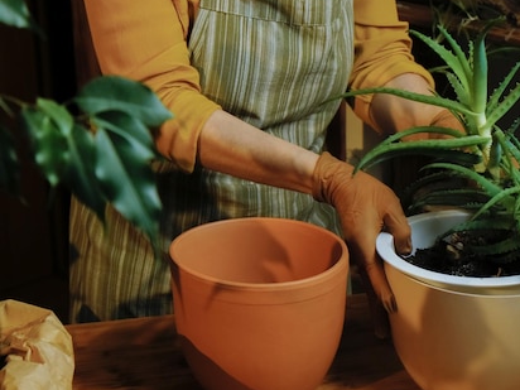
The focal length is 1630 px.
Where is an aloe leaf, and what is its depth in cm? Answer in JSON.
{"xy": [420, 149], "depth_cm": 166.2}
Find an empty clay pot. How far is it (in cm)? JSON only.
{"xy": [259, 309], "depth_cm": 155.6}
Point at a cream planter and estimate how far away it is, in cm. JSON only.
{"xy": [475, 322], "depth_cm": 158.3}
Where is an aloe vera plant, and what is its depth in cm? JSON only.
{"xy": [511, 169], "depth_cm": 165.6}
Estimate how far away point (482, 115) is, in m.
1.688
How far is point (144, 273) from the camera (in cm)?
214.6
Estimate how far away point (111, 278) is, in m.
2.173
